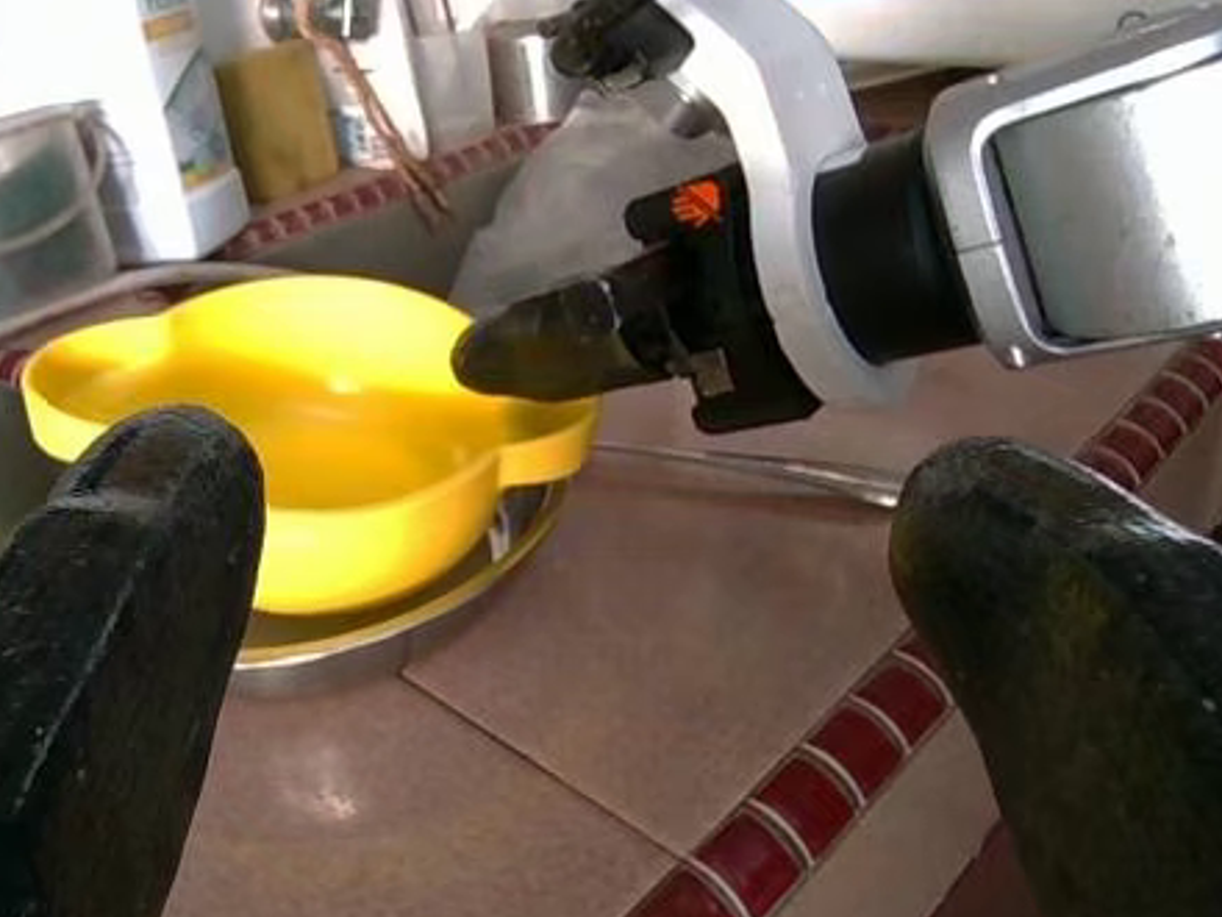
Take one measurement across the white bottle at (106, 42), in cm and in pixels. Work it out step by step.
Physical span ≈ 9.0 cm
Edges: (32, 60), (197, 22)
Span in pixels = √((197 - 32)² + (60 - 22)²) = 169 px
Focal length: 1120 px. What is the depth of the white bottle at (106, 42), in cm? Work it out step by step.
Depth = focal length · physical span / span in pixels = 1120 · 9.0 / 169 = 59.6 cm
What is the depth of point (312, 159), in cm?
74.1
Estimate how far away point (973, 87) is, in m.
0.219
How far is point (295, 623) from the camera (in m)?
0.272
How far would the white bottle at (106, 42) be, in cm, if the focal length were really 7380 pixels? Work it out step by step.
Depth = focal length · physical span / span in pixels = 7380 · 9.0 / 169 = 393.0 cm
